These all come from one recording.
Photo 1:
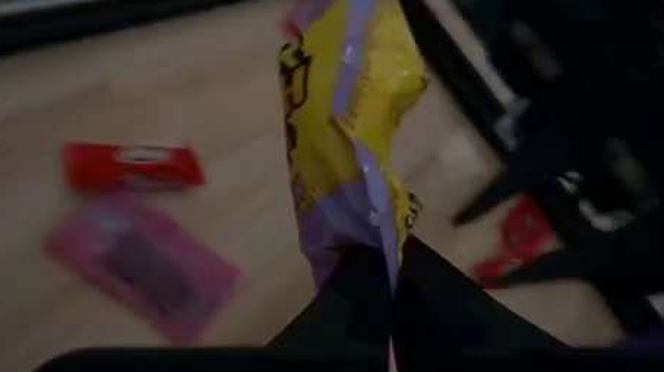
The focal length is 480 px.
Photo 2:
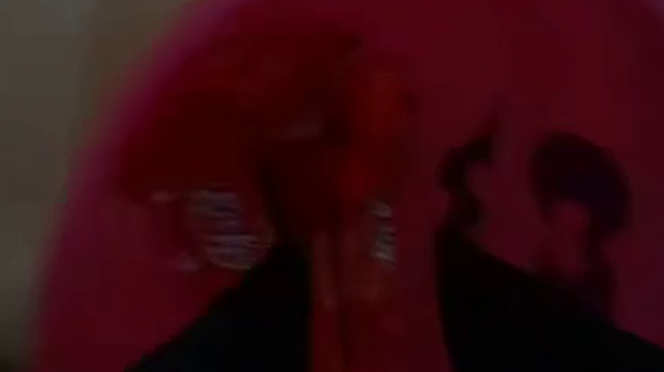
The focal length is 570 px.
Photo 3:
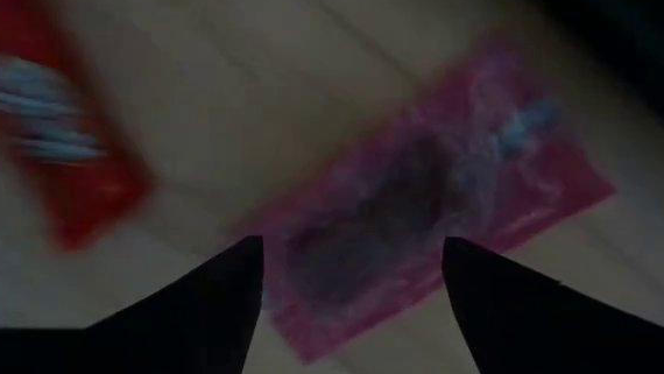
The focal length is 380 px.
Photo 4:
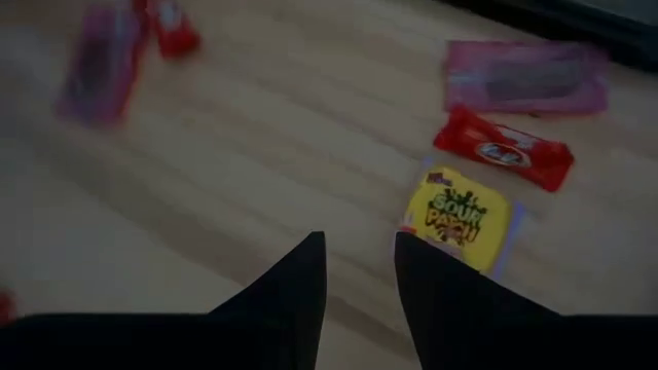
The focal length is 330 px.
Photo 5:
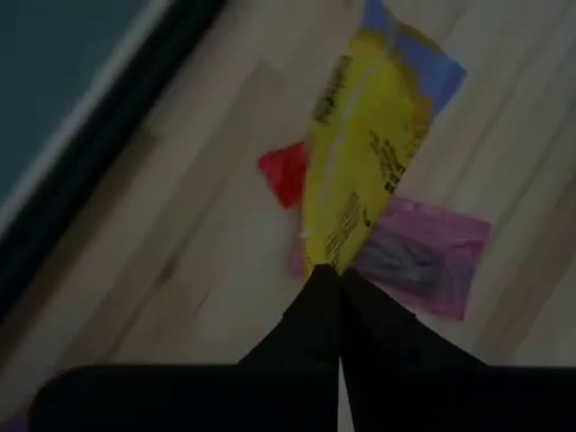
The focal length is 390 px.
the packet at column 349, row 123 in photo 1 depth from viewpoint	9.2 cm
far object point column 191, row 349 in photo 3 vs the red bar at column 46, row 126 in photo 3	the red bar at column 46, row 126 in photo 3
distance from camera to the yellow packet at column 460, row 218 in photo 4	23.2 cm
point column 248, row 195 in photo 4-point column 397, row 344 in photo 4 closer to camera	point column 397, row 344 in photo 4
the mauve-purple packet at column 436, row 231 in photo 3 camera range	12.7 cm
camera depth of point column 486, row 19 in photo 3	10.5 cm
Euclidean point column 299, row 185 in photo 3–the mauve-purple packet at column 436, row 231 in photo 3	4.8 cm
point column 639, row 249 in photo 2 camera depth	14.2 cm
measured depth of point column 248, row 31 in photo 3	11.1 cm
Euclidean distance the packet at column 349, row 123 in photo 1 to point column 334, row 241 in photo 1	2.3 cm
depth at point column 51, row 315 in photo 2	8.1 cm
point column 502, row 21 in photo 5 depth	24.6 cm
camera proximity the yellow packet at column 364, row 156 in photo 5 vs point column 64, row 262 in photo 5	the yellow packet at column 364, row 156 in photo 5
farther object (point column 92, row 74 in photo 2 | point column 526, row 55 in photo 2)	point column 92, row 74 in photo 2
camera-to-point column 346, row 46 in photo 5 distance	24.6 cm
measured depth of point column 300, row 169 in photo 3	12.4 cm
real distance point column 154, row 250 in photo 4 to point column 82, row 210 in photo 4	7.4 cm
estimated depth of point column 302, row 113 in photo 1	9.7 cm
